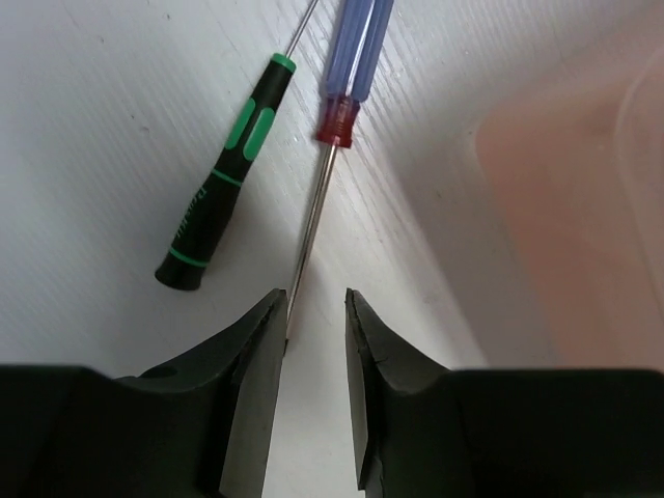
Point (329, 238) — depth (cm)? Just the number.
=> 18.0
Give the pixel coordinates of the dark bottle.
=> No dark bottle in this image.
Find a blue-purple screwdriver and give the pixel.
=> (358, 47)
